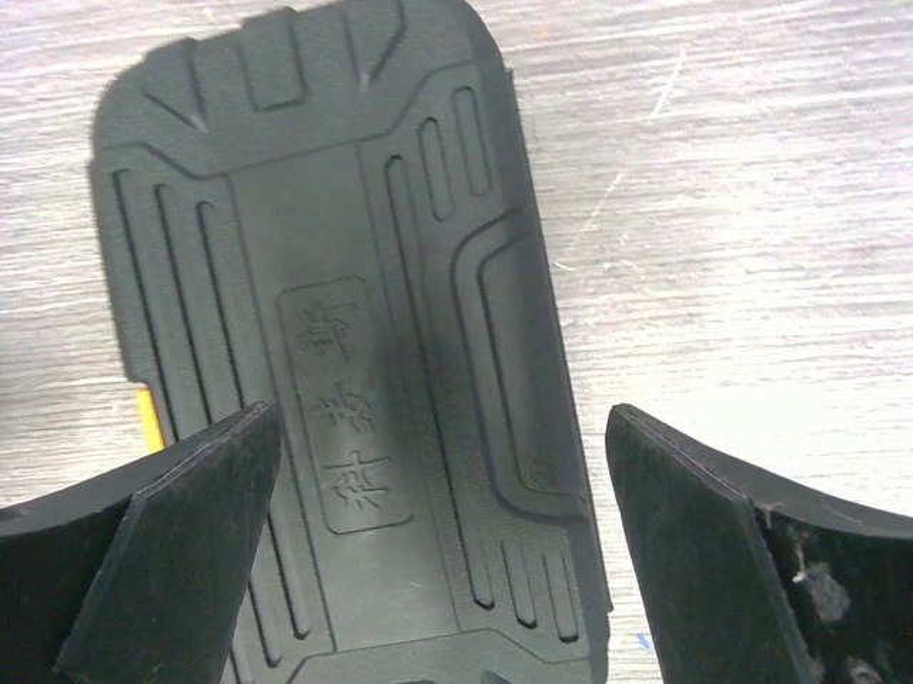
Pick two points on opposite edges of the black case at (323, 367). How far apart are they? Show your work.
Physical span ≈ 13.1 cm
Edge pixels: (154, 399), (558, 325)
Span in pixels = √((558 - 154)² + (399 - 325)²) = 411 px
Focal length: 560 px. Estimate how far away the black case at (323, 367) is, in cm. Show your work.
Depth = focal length · physical span / span in pixels = 560 · 13.1 / 411 = 17.8 cm
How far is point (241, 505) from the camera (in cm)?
12.3
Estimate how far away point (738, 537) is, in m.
0.081
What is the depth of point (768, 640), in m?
0.075
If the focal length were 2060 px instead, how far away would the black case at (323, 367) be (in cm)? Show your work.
Depth = focal length · physical span / span in pixels = 2060 · 13.1 / 411 = 65.7 cm
